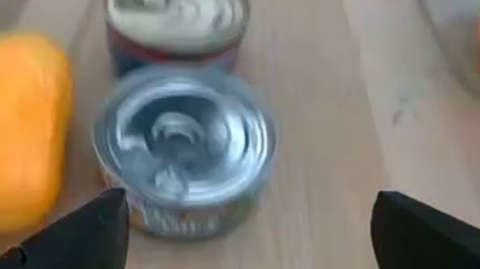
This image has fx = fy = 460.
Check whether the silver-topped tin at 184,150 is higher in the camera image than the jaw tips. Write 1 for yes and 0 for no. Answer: 1
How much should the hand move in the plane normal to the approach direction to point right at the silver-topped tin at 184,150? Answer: 1.9 centimeters left / 2.5 centimeters down
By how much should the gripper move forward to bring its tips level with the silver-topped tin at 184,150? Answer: 9.5 centimeters
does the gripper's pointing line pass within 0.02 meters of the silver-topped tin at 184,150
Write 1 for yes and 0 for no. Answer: 0
